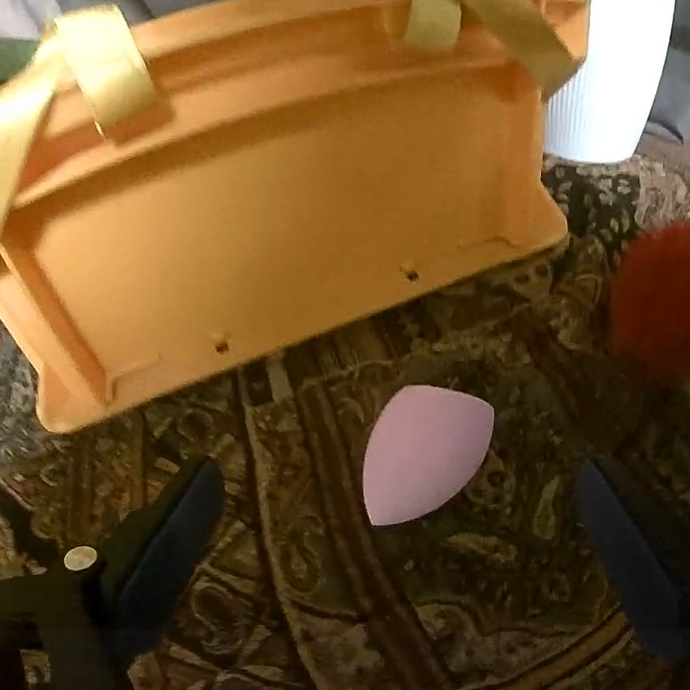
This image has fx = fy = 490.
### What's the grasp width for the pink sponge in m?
0.036 metres.

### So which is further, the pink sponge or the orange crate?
The orange crate.

